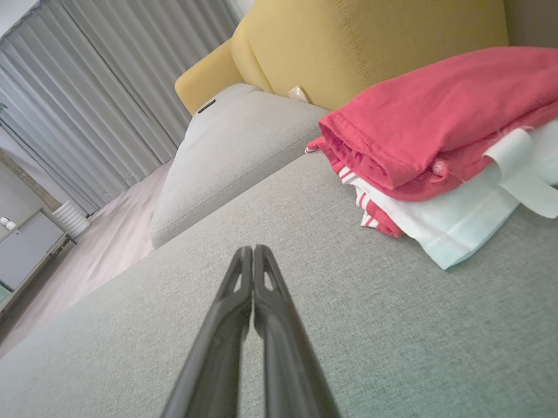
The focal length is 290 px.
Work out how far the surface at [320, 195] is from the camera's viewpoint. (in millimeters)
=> 308 millimeters
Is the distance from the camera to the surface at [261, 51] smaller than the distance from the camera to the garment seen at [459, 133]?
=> No
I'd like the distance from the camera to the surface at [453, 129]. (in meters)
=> 0.189 meters
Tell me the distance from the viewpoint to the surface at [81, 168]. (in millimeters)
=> 3521 millimeters
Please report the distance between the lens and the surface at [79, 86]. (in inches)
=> 124.4 inches
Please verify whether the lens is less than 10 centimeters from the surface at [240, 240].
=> No
